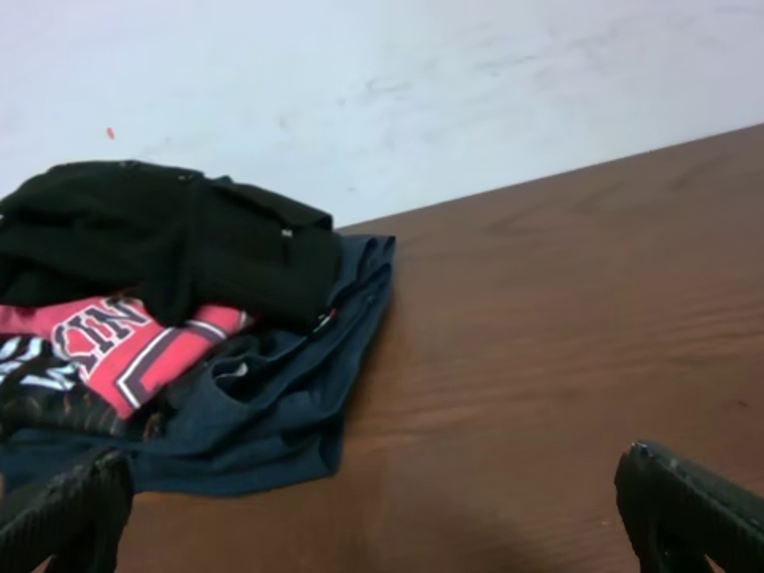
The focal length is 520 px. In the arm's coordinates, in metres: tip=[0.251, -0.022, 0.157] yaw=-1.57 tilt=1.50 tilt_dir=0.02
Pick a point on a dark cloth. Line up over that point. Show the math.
Dark cloth: at (109, 228)
Going straight down, the gripper lands: below the image
Offset right in the image ≈ -0.158 m
Offset up in the image ≈ 0.203 m
Image right, in the arm's axes = (cos(yaw), sin(yaw)) = (cos(-1.57), sin(-1.57)) = (0.001, -1.000)
Image up, in the arm's axes = (-sin(yaw), cos(yaw)) = (1.000, 0.001)
Move = offset right × image right + offset up × image up = -0.158 × (0.001, -1.000) + 0.203 × (1.000, 0.001) = (0.203, 0.158) m
Target = tip + move = (0.251, -0.022) + (0.203, 0.158) = (0.454, 0.136) m
Length of the move = √(0.203² + 0.158²) = 0.257 m
Lined up already (within 0.02 m)? 0.257 ≥ 0.02, so no
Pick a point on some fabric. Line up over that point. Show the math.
Fabric: at (129, 355)
Going straight down, the gripper lands: below the image
Offset right in the image ≈ -0.153 m
Offset up in the image ≈ 0.161 m
Image right, in the arm's axes = (cos(yaw), sin(yaw)) = (cos(-1.57), sin(-1.57)) = (0.001, -1.000)
Image up, in the arm's axes = (-sin(yaw), cos(yaw)) = (1.000, 0.001)
Move = offset right × image right + offset up × image up = -0.153 × (0.001, -1.000) + 0.161 × (1.000, 0.001) = (0.161, 0.153) m
Target = tip + move = (0.251, -0.022) + (0.161, 0.153) = (0.412, 0.131) m
Length of the move = √(0.161² + 0.153²) = 0.222 m
Lined up already (within 0.02 m)? 0.222 ≥ 0.02, so no
